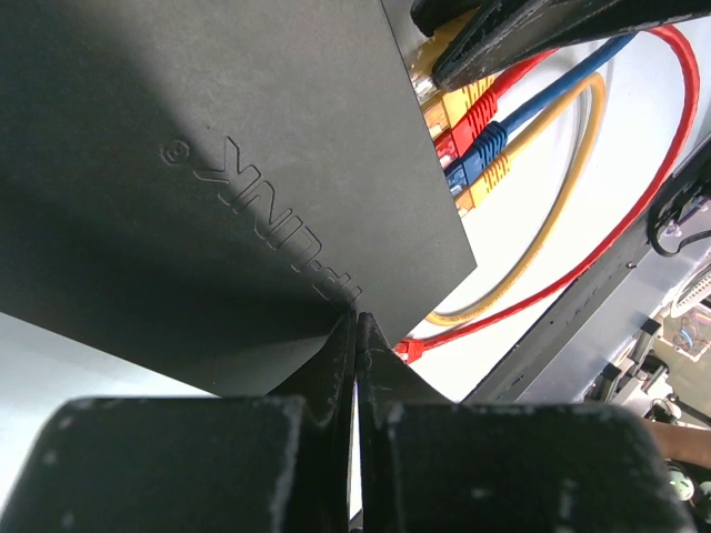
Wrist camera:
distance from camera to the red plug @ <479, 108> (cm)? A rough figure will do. It's roughly 15 centimeters from the lens.
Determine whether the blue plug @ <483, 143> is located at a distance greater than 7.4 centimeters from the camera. yep
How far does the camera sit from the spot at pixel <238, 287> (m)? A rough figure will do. It's 0.11 meters away.
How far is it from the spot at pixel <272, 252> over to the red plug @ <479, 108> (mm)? Somewhere around 88 millimeters.
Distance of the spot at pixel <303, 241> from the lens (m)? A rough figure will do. Its depth is about 0.12 meters.
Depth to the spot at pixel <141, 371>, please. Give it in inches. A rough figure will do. It's 6 inches away.
